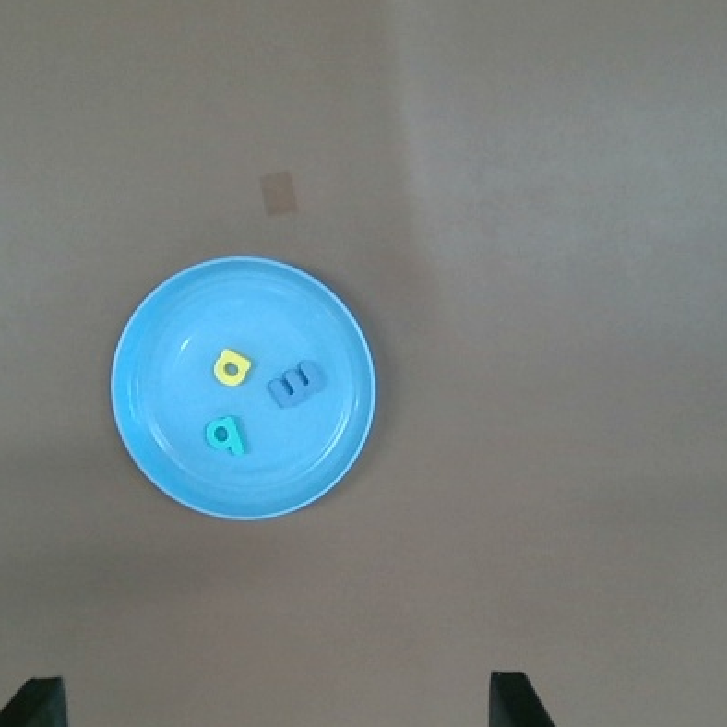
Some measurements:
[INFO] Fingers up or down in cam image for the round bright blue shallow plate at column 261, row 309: up
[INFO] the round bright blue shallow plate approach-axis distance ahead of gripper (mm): 393
